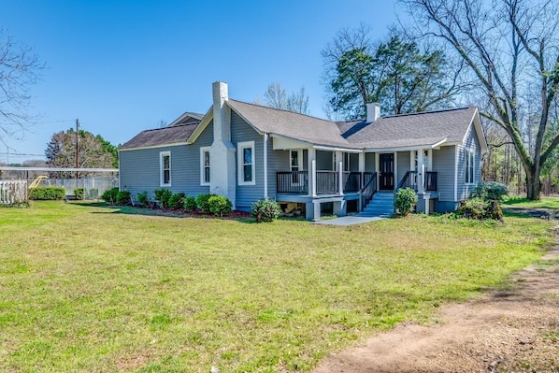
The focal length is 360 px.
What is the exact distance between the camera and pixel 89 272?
6229 millimetres

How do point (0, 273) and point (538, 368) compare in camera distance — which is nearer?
point (538, 368)

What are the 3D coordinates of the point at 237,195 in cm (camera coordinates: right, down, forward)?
(-187, 42, 1628)

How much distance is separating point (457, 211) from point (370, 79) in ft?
67.0

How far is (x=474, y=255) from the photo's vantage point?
7.90m

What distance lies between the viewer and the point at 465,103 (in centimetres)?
3503

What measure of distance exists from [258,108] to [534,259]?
12.7 meters

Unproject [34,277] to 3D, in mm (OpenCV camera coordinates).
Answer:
(-4060, 1500, 5926)

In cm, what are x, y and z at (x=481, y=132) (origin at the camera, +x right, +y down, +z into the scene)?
(1088, -292, 1977)

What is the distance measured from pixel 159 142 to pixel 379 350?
18819 mm

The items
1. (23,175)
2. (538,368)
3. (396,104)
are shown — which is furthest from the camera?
(23,175)

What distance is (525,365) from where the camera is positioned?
3034 mm

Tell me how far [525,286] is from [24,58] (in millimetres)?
9766

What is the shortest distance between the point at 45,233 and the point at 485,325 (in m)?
10.7

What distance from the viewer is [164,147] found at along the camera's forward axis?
19.6 m

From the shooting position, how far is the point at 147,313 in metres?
4.41

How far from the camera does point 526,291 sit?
5.29m

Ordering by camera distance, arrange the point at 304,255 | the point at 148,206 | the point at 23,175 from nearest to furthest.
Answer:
the point at 304,255 < the point at 148,206 < the point at 23,175

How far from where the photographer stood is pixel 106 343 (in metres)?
3.60

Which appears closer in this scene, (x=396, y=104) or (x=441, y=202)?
(x=441, y=202)

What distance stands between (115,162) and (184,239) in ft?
128

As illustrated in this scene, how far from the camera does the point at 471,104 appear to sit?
1394 inches

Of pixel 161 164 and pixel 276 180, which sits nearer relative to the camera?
pixel 276 180
